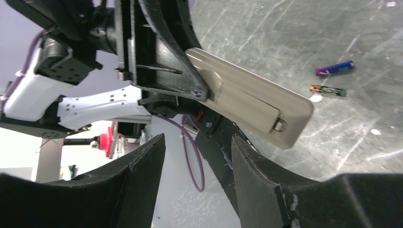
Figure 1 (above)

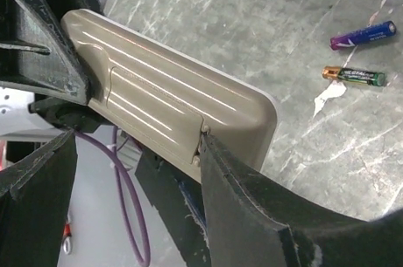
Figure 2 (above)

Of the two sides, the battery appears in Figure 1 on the right.
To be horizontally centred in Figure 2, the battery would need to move left.
